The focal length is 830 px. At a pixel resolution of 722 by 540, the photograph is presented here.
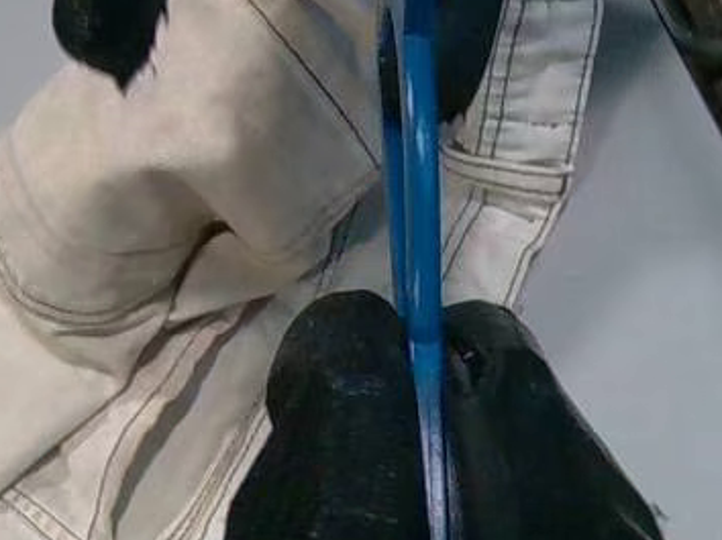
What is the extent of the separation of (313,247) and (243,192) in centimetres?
3.9

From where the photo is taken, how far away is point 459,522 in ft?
0.216

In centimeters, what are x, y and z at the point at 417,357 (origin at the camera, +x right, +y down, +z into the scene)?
(0.5, 0.9, 8.1)

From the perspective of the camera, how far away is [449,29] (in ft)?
0.357

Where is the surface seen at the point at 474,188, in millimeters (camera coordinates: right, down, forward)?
(41, -29, 307)

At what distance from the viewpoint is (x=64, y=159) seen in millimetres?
268

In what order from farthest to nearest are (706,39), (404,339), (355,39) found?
(706,39)
(355,39)
(404,339)

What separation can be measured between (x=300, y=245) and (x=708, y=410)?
14.1 cm

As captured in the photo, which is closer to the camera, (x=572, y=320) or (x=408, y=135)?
(x=408, y=135)

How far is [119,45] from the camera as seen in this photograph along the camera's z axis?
0.118 meters

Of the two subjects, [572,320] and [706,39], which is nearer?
[572,320]

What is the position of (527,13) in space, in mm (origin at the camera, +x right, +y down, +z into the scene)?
(53, -82, 268)

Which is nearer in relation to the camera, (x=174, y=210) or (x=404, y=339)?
(x=404, y=339)

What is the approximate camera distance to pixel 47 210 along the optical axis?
0.896 ft

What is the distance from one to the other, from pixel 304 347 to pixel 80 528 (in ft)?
0.821

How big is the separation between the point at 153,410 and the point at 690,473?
184 mm

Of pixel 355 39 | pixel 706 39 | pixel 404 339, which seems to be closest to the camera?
pixel 404 339

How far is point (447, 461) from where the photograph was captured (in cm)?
7.2

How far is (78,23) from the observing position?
114 mm

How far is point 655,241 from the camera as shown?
0.935 ft

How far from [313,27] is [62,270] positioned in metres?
0.118

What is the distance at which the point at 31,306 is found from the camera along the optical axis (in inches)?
11.47

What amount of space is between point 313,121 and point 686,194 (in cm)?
13.1
